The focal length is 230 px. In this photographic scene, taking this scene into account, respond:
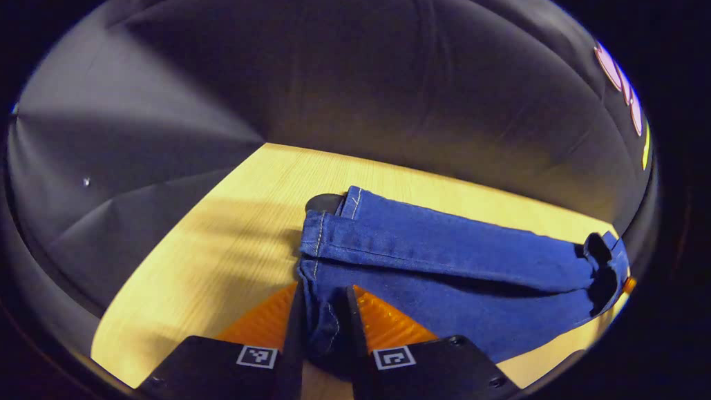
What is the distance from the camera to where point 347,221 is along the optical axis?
0.574ft

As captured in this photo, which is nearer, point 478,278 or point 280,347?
point 280,347

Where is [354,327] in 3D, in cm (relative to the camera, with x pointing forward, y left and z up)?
(8.8, -0.1, -6.8)

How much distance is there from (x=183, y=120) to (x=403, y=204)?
1.033 ft

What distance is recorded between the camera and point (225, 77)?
0.653 ft

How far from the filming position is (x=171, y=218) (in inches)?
10.27

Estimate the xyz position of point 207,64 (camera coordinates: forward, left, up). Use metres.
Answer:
(0.175, 0.174, 0.190)

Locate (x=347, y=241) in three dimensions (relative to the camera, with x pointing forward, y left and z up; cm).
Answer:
(16.3, 0.6, -3.5)

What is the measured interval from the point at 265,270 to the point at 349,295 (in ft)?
0.243

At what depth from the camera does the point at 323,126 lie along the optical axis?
275 mm

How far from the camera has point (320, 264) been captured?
0.512 feet

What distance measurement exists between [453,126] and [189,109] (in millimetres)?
350

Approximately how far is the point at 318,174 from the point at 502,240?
246mm

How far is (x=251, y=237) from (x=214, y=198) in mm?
79

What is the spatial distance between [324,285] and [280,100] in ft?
0.790

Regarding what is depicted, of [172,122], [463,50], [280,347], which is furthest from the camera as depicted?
[172,122]

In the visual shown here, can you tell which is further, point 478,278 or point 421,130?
point 421,130

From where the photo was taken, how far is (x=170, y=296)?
0.110 m

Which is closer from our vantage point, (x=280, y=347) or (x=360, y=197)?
(x=280, y=347)

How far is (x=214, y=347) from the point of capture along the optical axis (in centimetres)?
5.3

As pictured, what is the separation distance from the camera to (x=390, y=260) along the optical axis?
0.531ft

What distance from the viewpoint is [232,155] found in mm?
296

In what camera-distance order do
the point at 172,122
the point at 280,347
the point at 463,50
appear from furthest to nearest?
the point at 172,122 > the point at 463,50 > the point at 280,347
